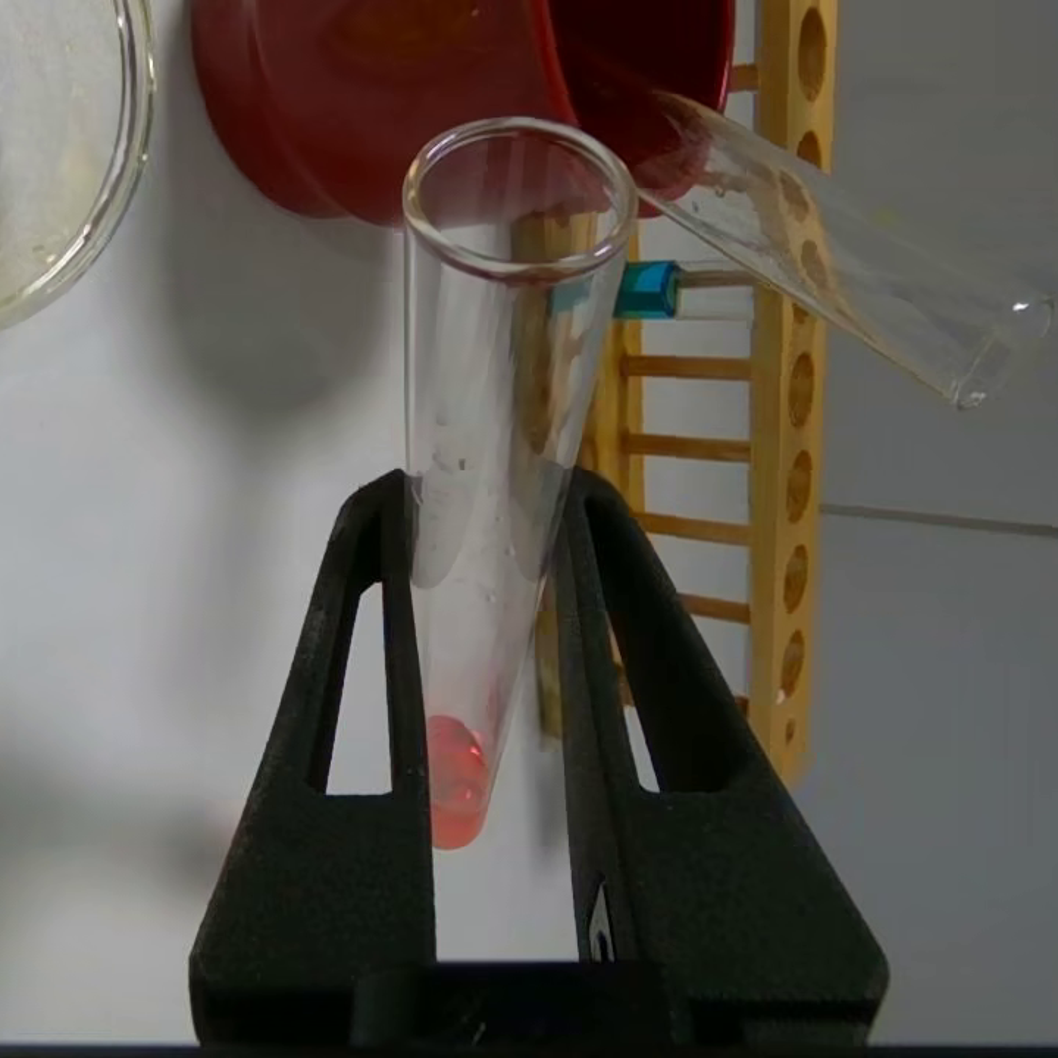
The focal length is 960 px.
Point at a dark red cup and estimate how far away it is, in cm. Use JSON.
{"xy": [338, 78], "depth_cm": 17.7}
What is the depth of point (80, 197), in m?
0.187
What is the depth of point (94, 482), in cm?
19.7
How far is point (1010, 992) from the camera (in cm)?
50.5
